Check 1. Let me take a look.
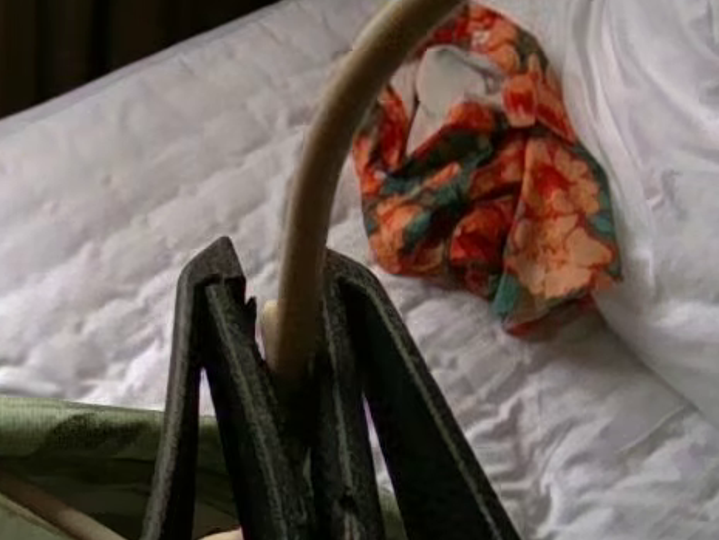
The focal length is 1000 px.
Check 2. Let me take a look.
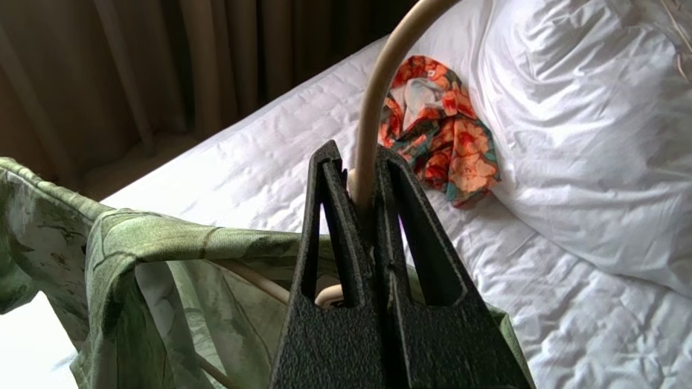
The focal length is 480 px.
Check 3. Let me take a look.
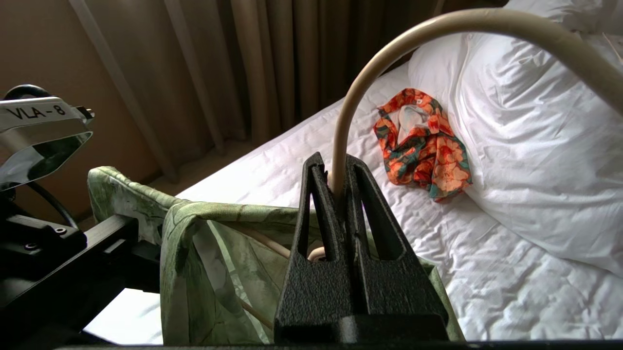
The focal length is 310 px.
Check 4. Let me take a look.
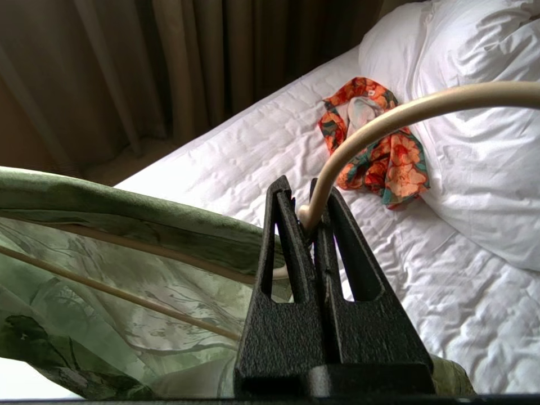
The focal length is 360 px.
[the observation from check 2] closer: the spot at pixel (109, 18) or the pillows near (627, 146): pillows near (627, 146)
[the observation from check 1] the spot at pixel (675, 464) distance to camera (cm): 94.8
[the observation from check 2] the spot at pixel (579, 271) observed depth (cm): 100.2
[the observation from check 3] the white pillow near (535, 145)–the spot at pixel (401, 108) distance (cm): 46.0
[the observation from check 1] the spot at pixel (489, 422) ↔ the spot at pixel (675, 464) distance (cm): 17.2
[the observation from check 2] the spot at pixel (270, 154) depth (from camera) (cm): 112.5
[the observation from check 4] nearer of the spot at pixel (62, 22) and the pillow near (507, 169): pillow near (507, 169)
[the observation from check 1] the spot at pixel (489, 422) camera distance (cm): 93.4
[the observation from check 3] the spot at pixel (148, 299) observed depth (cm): 75.4
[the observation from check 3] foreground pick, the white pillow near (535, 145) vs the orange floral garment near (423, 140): white pillow
